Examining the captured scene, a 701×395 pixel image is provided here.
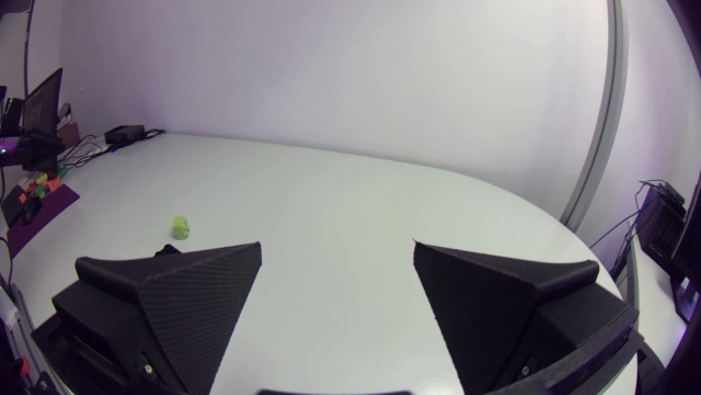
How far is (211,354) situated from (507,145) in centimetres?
84.7

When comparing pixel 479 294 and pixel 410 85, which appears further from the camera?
pixel 410 85

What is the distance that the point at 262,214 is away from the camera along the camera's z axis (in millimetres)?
469

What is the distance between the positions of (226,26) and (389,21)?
53.4 cm

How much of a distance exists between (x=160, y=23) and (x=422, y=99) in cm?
107.3

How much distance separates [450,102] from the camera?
0.646 meters

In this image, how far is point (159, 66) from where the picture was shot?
2.500 ft

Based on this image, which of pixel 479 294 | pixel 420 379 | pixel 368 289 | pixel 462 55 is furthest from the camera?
pixel 462 55

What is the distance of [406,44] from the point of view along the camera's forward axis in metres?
0.596

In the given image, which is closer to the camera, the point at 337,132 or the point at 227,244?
the point at 227,244

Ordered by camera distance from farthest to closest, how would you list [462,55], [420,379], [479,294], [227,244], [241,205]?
[462,55] → [241,205] → [227,244] → [420,379] → [479,294]

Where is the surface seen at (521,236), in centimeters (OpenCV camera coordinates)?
(40.5, 11.6, 44.4)

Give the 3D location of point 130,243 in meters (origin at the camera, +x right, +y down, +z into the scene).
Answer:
(-0.403, 0.112, 0.341)

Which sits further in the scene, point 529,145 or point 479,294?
point 529,145

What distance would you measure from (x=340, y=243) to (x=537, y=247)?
0.434 metres

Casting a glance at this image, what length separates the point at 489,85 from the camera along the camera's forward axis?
23.28 inches

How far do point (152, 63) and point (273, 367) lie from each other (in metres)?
1.178

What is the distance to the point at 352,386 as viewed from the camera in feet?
0.673

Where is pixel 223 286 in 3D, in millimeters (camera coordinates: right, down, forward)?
(-40, 35, 73)

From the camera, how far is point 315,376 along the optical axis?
0.214 metres

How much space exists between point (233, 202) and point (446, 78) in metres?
0.636

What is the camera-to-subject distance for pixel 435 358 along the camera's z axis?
0.768ft

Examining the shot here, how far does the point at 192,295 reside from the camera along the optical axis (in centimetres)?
5.6
